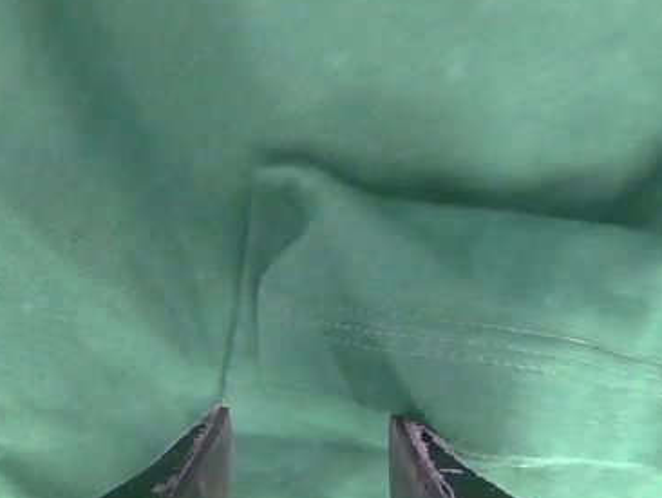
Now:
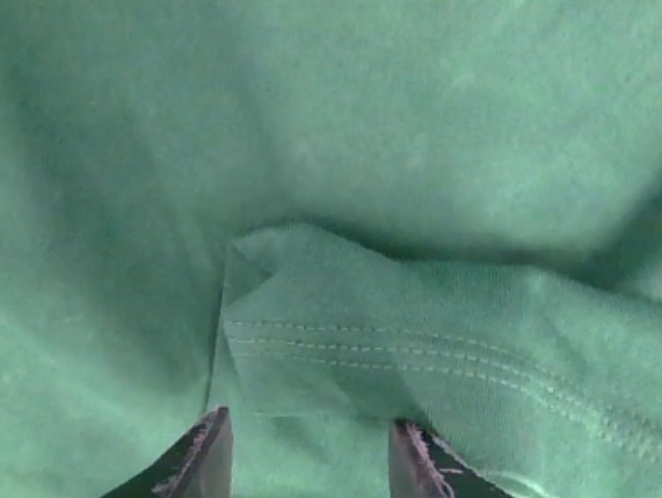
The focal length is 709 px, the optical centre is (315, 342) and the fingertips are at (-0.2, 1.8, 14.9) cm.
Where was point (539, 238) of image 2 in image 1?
[580, 158]
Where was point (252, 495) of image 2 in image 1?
[278, 433]
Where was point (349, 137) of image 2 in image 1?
[385, 48]
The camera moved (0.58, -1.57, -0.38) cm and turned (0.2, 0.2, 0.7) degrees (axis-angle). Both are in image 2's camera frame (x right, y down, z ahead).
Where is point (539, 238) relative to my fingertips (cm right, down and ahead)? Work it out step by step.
In image 1: (580, 158)
Lens distortion: small
With the camera's turn undone = (580, 158) rotated by (-0.2, -0.2, -0.7) degrees = (575, 158)
Shift in y = 158 - 238 = -80 px
Pixels from centre = 158 - 342 = -184 px
Depth = (focal length × move down - pixels from centre × move ahead) / shift = (709 × (-1.57) - (-184) × (-0.38)) / (-80) = (-1113.13 - 69.92) / (-80) = -1183.05 / (-80) = 14.8 cm
Right of the camera = (x - centre x) × depth / focal length = (539 - 315) × 14.8 / 709 = 4.7 cm
Down from the camera = (y - centre y) × depth / focal length = (238 - 342) × 14.8 / 709 = -2.2 cm
Offset = (right, down, depth) - fingertips = (4.7, -2.2, 14.8) - (-0.2, 1.8, 14.9) = (4.9, -4.0, -0.1) cm
If I closed now, would that point be between the fingertips? no
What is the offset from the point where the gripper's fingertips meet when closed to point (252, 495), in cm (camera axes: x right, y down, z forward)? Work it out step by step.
In image 1: (278, 433)
Lens distortion: small
With the camera's turn undone = (278, 433) rotated by (-0.2, -0.2, -0.7) degrees = (277, 436)
Shift in y = 436 - 495 = -59 px
Pixels from centre = 436 - 342 = 94 px
Depth = (focal length × move down - pixels from centre × move ahead) / shift = (709 × (-1.57) - 94 × (-0.38)) / (-59) = (-1113.13 - (-35.72)) / (-59) = -1077.41 / (-59) = 18.3 cm
Right of the camera = (x - centre x) × depth / focal length = (252 - 315) × 18.3 / 709 = -1.6 cm
Down from the camera = (y - centre y) × depth / focal length = (495 - 342) × 18.3 / 709 = 3.9 cm
Offset = (right, down, depth) - fingertips = (-1.6, 3.9, 18.3) - (-0.2, 1.8, 14.9) = (-1.4, 2.1, 3.4) cm
If I closed now, would that point be between the fingertips? no
